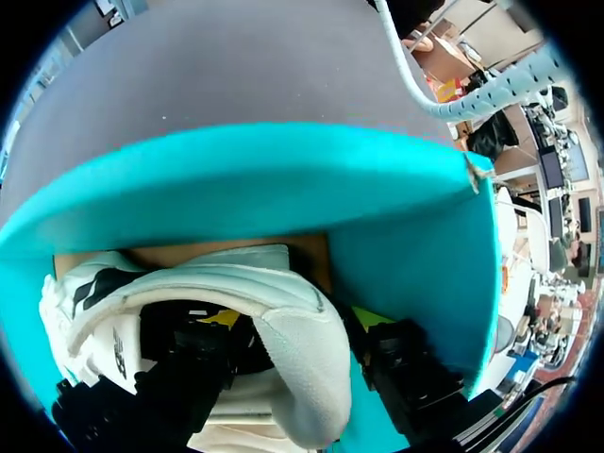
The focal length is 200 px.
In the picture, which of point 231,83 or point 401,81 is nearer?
point 231,83

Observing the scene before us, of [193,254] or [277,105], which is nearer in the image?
[193,254]

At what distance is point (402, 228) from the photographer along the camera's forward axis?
0.078m

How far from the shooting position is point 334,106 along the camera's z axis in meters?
0.180

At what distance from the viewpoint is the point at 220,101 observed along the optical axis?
0.159 meters

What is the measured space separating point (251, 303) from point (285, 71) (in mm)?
235

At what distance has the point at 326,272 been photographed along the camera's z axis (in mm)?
164

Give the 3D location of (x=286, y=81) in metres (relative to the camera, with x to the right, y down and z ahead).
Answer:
(-0.015, -0.164, 0.173)

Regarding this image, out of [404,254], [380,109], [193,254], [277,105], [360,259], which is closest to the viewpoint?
[404,254]

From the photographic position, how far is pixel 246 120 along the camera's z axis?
16.3 cm

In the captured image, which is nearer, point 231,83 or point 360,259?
point 360,259

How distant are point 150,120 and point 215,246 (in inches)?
6.39

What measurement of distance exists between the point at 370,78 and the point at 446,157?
251 millimetres

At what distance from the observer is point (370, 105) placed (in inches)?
7.47

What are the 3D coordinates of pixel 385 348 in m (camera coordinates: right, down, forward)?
(0.033, 0.046, 0.063)

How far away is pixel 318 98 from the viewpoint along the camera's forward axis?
0.583 ft

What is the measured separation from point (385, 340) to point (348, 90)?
0.793ft

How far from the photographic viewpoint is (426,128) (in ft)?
0.673

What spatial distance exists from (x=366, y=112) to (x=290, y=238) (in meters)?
0.164

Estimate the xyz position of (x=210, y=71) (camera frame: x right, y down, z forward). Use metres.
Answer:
(-0.104, -0.186, 0.158)

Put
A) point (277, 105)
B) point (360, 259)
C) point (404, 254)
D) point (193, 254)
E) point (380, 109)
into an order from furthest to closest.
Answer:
point (380, 109) → point (277, 105) → point (193, 254) → point (360, 259) → point (404, 254)

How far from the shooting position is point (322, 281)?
16.3 centimetres

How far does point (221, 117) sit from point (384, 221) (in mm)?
171
